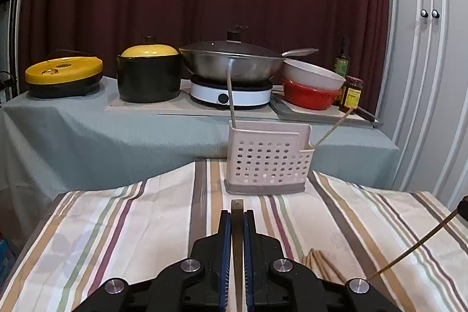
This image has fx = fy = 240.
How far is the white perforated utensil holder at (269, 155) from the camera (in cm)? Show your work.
Real size ≈ 18.4 cm
Edges: (227, 156), (311, 161)
Size in the image = √((311 − 227)² + (161 − 156)²) = 84 px
Depth = focal length × real size / size in the image = 240 × 18.4 / 84 = 52.6 cm
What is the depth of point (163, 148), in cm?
59.9
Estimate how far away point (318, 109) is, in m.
0.759
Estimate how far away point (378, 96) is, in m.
0.990
